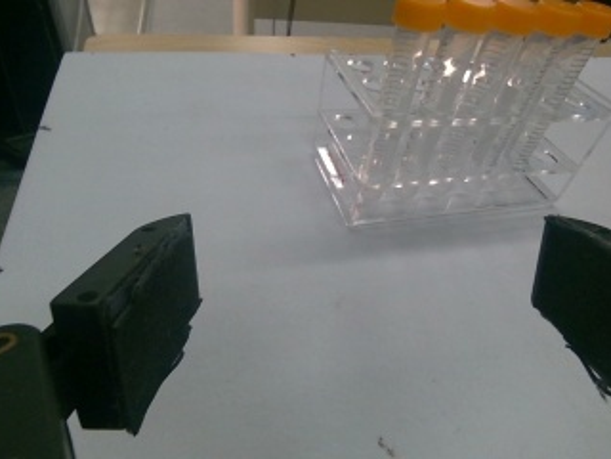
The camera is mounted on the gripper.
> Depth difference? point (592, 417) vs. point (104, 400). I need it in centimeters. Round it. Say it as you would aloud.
Eleven centimetres
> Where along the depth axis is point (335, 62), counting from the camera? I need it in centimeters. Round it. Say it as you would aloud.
Twenty-three centimetres
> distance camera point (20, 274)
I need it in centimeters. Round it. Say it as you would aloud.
Twenty centimetres
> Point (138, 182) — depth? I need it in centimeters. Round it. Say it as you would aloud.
Twenty-five centimetres
